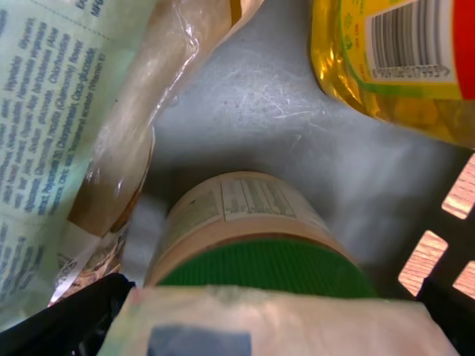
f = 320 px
> If a cloth is pulled across the picture starting from the right edge, which gets covered first: the beige label located at (247,222) or the red label located at (466,68)?
A. the red label B. the beige label
A
> When the pale green printed bag located at (20,148) is dragged toward the photo's centre, which side of it leads, right or left?
A. right B. left
A
> If the arm must stay on the far side of the beige label located at (247,222) from the red label located at (466,68), which side of the beige label located at (247,222) should it be on, left or right?
A. right B. left
B
> If the photo were a map with north at the top, would the red label located at (466,68) be south of the beige label located at (247,222)?
A. yes B. no
B
